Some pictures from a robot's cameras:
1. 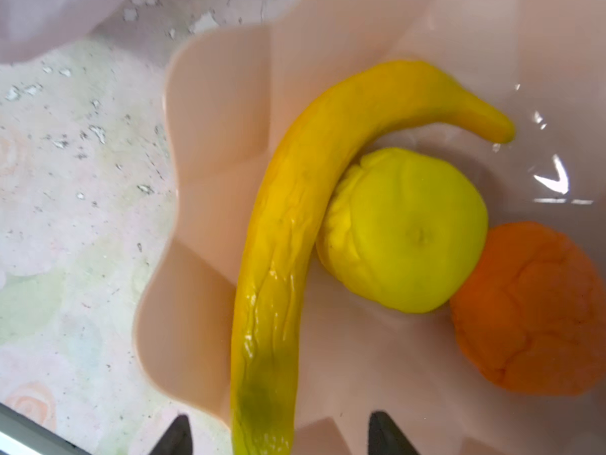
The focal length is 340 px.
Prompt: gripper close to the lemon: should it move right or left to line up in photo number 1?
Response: right

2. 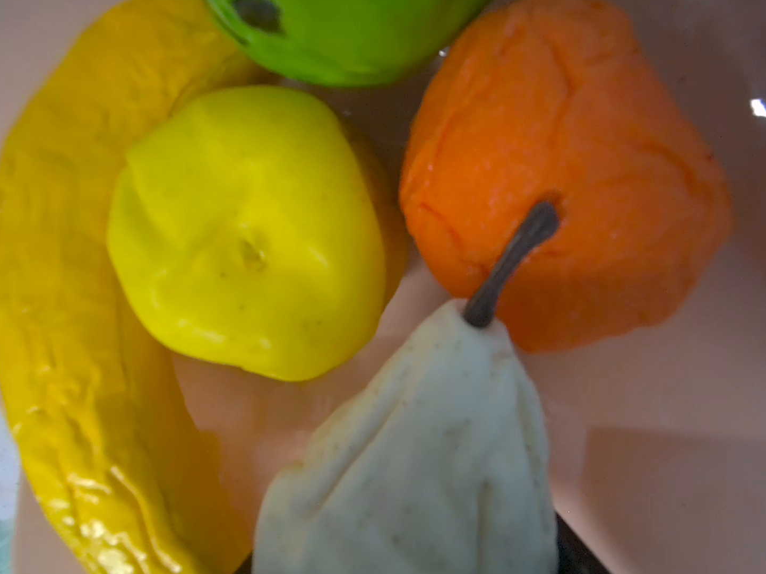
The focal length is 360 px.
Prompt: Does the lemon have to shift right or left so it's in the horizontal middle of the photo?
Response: right

